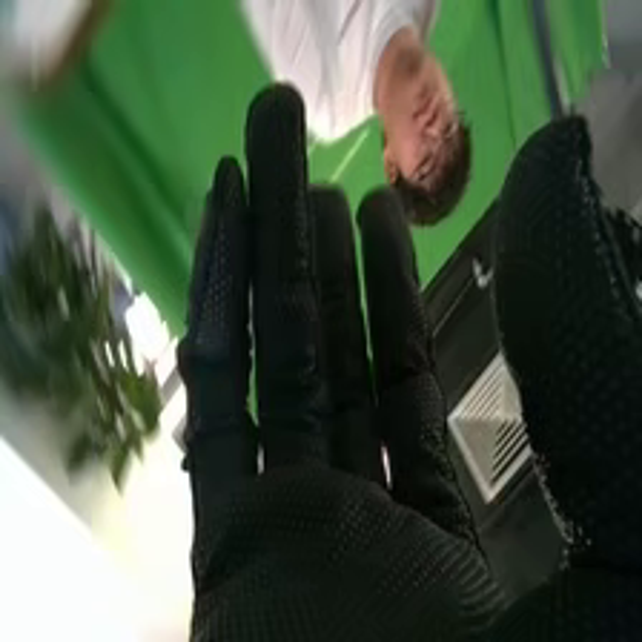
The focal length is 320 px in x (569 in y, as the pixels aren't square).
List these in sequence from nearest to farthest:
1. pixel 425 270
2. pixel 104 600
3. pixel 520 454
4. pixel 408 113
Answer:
1. pixel 408 113
2. pixel 425 270
3. pixel 520 454
4. pixel 104 600

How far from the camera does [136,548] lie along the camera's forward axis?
7.899ft

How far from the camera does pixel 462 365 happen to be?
2370mm

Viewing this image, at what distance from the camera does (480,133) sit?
54.30 inches

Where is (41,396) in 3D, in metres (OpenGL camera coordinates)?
(-1.878, -0.291, -2.133)

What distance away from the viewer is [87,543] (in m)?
2.239

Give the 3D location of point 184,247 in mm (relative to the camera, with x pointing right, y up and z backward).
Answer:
(-598, 172, -1388)

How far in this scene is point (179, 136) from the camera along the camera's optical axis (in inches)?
50.02

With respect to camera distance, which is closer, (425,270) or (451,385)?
(425,270)

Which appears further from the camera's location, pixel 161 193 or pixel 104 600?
pixel 104 600

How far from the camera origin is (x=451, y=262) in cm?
281.9

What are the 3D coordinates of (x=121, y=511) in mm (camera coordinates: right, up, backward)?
(-1525, -817, -2422)

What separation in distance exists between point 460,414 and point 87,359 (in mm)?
2561

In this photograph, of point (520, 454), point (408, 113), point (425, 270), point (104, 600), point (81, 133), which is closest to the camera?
point (408, 113)

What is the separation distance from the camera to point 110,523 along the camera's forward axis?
232.9 cm

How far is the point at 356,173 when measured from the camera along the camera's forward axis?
1.407 metres

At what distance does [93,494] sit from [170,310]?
1.603 metres

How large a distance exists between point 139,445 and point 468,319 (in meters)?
2.571

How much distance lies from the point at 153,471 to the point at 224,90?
7.437ft

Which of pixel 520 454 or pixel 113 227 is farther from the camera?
pixel 520 454

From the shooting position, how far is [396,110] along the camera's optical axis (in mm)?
737

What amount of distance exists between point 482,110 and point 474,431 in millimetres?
1185

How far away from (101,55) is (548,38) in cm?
138.3
